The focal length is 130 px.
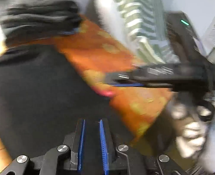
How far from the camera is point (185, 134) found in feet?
0.53

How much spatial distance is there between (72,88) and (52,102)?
1.95 inches

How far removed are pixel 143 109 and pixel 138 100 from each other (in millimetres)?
28

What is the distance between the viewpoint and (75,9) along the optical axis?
324 mm

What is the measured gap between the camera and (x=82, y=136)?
0.09 m

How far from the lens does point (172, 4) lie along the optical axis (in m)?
1.10

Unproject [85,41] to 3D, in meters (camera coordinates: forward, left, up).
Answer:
(0.444, 0.074, 0.162)

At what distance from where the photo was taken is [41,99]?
20.1 cm

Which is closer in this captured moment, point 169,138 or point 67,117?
point 67,117

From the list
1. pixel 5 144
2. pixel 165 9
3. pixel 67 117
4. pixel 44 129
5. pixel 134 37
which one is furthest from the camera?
pixel 165 9

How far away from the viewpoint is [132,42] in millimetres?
596

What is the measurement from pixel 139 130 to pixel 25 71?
261mm

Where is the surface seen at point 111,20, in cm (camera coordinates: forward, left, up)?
(60.3, -2.4, 33.3)

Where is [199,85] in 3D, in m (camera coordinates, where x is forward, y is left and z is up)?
(0.138, -0.115, 0.003)

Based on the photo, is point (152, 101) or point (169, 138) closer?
point (152, 101)

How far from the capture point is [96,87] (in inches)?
11.98

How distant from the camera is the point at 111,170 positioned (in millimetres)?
64

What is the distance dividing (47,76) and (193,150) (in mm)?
280

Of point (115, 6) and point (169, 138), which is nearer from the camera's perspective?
point (115, 6)

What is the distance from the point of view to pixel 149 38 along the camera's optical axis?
0.69 metres

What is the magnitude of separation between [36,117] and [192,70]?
0.22 metres

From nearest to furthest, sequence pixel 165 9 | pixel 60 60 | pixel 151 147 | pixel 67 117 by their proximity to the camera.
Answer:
1. pixel 67 117
2. pixel 60 60
3. pixel 151 147
4. pixel 165 9

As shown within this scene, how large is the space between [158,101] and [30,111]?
13.63 inches
